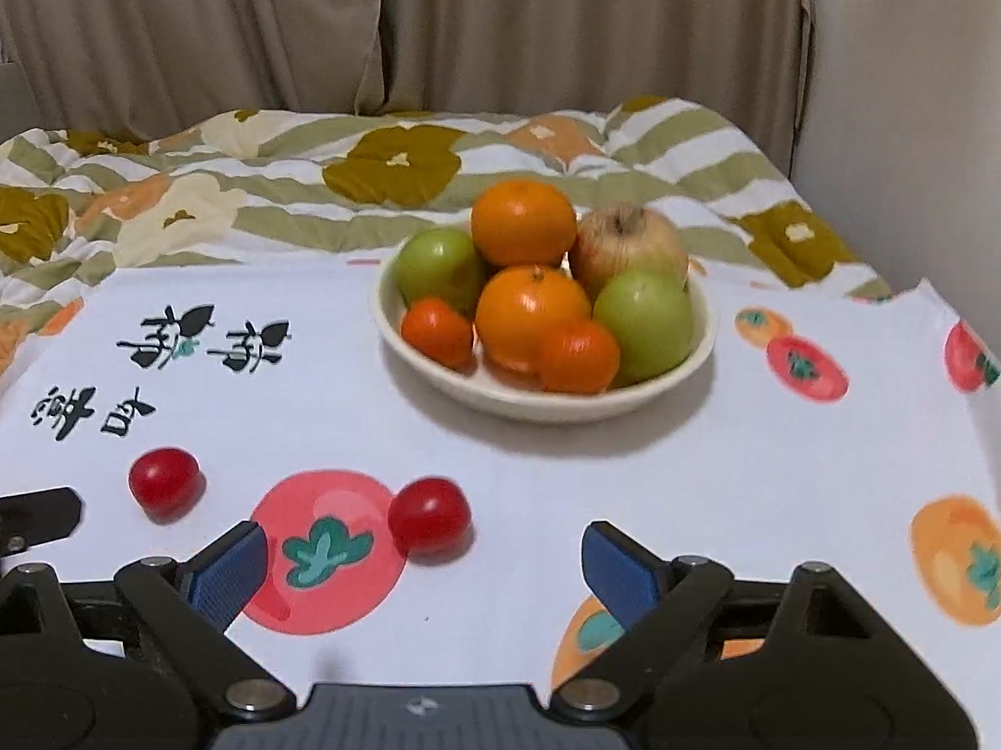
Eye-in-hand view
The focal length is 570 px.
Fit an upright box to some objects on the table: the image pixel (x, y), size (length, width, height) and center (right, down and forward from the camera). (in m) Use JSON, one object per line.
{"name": "red cherry tomato", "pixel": [429, 515], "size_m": [0.031, 0.025, 0.024], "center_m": [-0.028, 0.060, 0.224]}
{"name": "red cherry tomato", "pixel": [165, 482], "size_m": [0.033, 0.022, 0.023], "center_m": [-0.154, 0.051, 0.229]}

